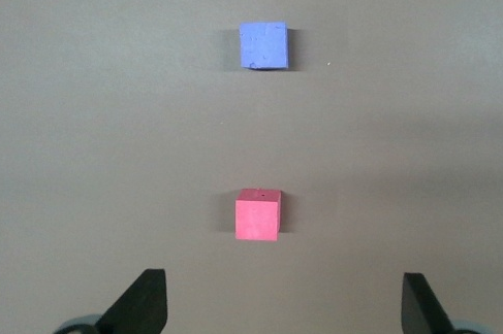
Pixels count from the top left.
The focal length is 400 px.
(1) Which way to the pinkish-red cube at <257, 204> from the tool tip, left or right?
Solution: left
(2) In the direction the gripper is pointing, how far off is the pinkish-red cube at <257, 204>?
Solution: 40.0cm
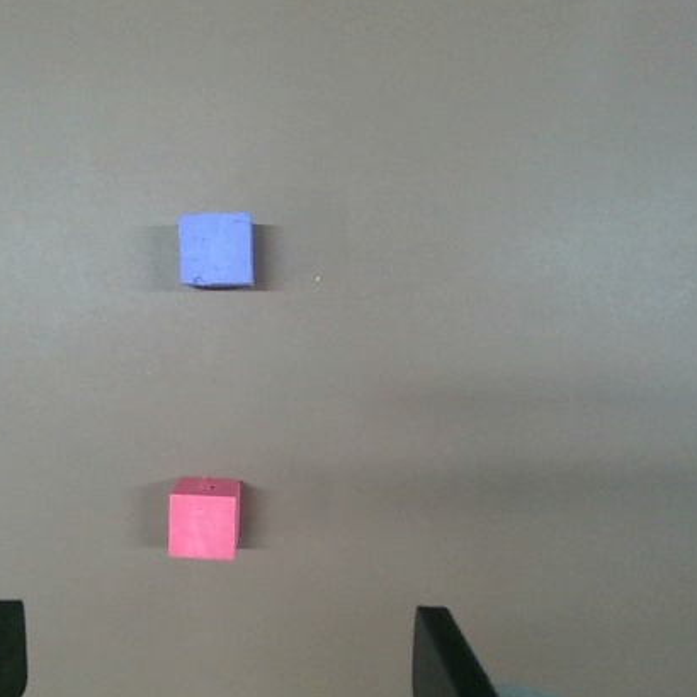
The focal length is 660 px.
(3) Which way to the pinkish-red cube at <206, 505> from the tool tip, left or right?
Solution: left
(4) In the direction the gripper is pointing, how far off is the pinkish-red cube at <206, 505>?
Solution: 42.0cm
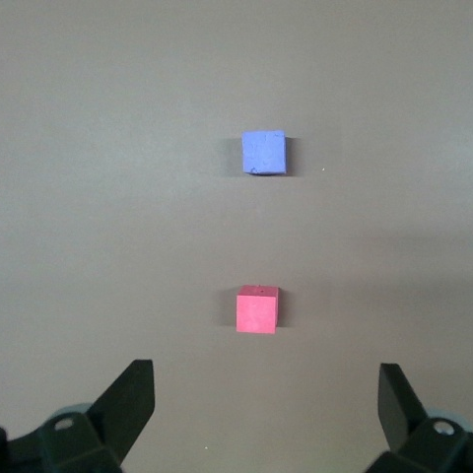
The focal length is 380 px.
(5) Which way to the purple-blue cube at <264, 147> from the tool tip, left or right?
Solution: left
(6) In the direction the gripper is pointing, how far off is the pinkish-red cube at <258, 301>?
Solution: 41.6cm
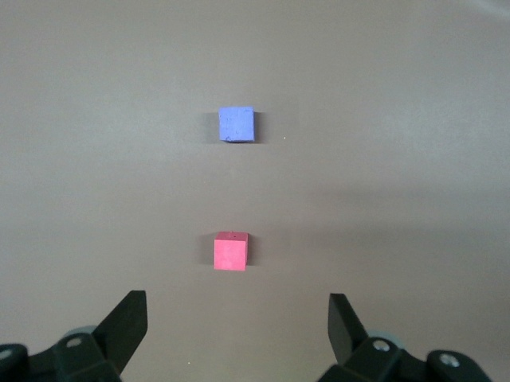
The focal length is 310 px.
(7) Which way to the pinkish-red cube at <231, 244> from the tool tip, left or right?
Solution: left
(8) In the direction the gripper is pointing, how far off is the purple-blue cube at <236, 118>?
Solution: 40.5cm
